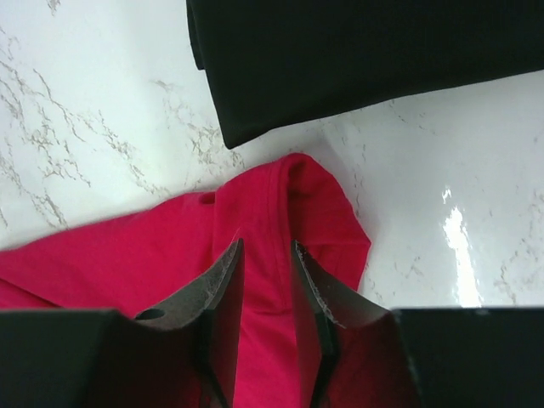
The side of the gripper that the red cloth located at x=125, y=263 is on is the left.
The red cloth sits 24.3 cm from the camera.
